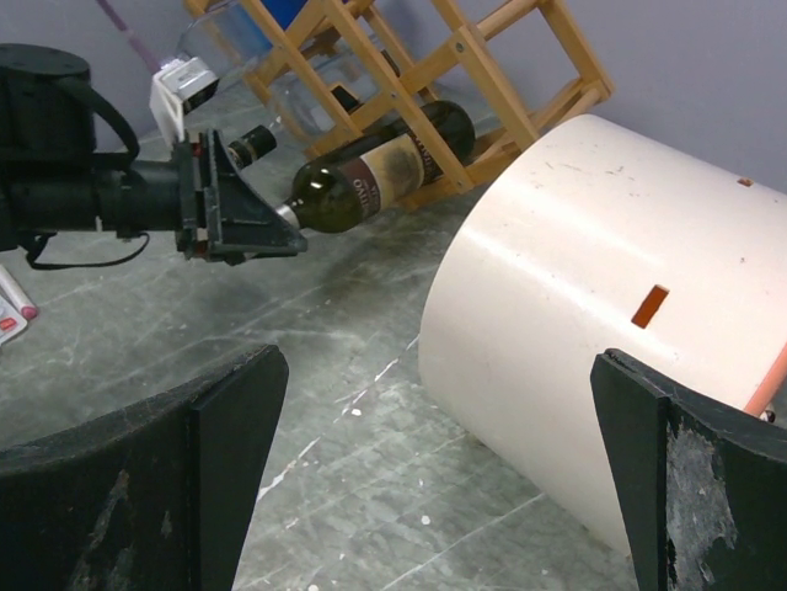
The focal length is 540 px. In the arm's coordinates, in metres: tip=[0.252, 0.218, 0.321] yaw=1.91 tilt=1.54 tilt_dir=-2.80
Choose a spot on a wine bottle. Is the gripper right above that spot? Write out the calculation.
Wine bottle: pixel (355, 179)
Spot straight below the gripper: (447, 580)
Gap right in the picture ≈ -0.089 m
Gap up in the picture ≈ 0.312 m
Picture right, in the arm's axes = (cos(yaw), sin(yaw)) = (cos(1.91), sin(1.91)) = (-0.333, 0.943)
Picture up, in the arm's axes = (-sin(yaw), cos(yaw)) = (-0.943, -0.333)
Move = gap right * picture right + gap up * picture up = -0.089 * (-0.333, 0.943) + 0.312 * (-0.943, -0.333) = (-0.265, -0.188) m
New position = tip + move = (0.252, 0.218) + (-0.265, -0.188) = (-0.013, 0.030) m
Length of the move = sqrt((-0.265)^2 + (-0.188)^2) = 0.325 m
Lined up (within 0.02 m)? 0.325 >= 0.02, so no
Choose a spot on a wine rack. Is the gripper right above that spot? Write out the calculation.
Wine rack: pixel (472, 172)
Spot straight below the gripper: (447, 580)
Gap right in the picture ≈ 0.021 m
Gap up in the picture ≈ 0.335 m
Picture right, in the arm's axes = (cos(yaw), sin(yaw)) = (cos(1.91), sin(1.91)) = (-0.333, 0.943)
Picture up, in the arm's axes = (-sin(yaw), cos(yaw)) = (-0.943, -0.333)
Move = gap right * picture right + gap up * picture up = 0.021 * (-0.333, 0.943) + 0.335 * (-0.943, -0.333) = (-0.323, -0.092) m
New position = tip + move = (0.252, 0.218) + (-0.323, -0.092) = (-0.071, 0.126) m
Length of the move = sqrt((-0.323)^2 + (-0.092)^2) = 0.336 m
Lined up (within 0.02 m)? 0.336 >= 0.02, so no
